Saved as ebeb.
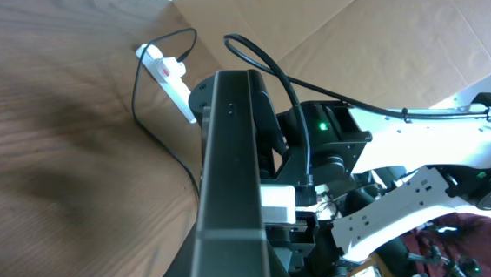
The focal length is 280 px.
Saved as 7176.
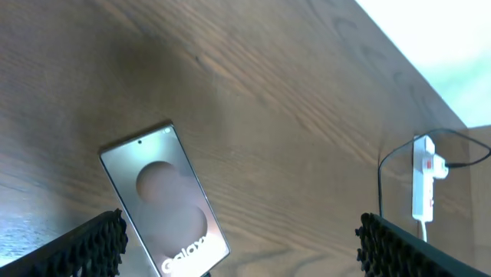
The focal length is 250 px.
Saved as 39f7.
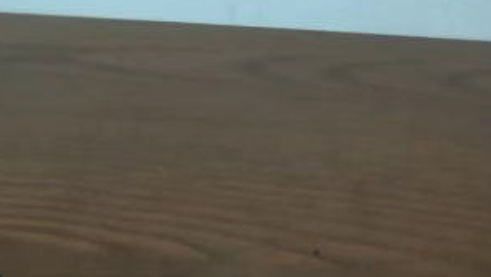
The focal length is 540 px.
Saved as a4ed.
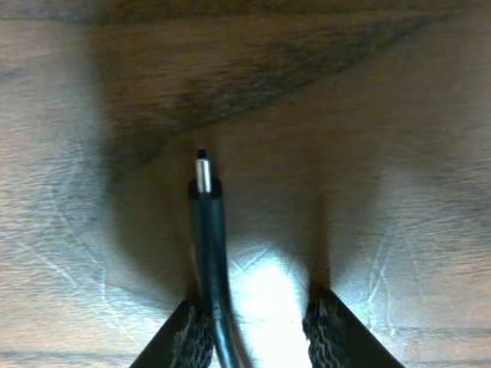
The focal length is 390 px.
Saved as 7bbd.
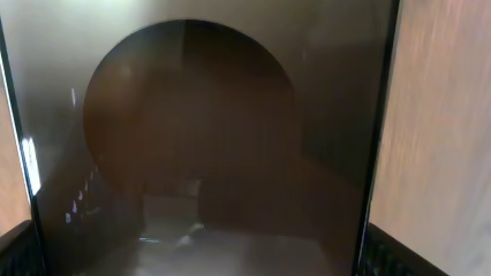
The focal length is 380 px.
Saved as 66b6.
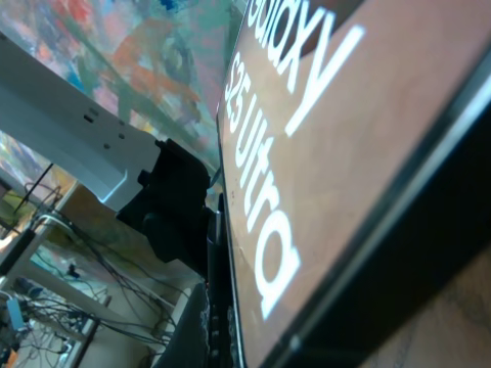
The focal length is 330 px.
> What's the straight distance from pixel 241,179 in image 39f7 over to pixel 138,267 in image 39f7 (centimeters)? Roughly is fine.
The distance separating pixel 241,179 in image 39f7 and pixel 138,267 in image 39f7 is roughly 10 centimeters.
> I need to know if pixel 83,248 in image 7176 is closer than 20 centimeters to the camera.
Yes
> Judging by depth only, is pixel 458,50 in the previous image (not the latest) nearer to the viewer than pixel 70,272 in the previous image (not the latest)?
No
